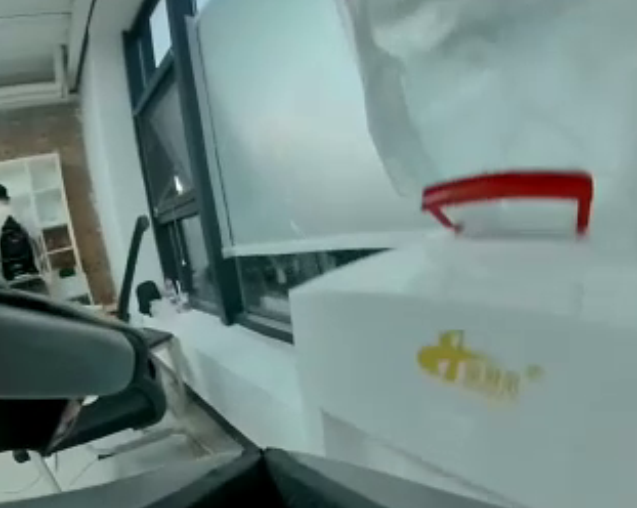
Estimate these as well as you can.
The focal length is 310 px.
> Please report the distance between the lens and point <232, 111>. [metres] Tell me briefly.
Looks like 1.35 m.
> Please report the distance between the lens and point <330, 248>. [metres] Tell me briefly.
Looks like 1.10 m.
> Please report the distance between the lens and point <283, 11>. [metres] Tell me briefly.
Looks like 1.00 m.
> Please report the distance between the lens and point <29, 220>. [metres] Tell me briefly.
Looks like 2.07 m.
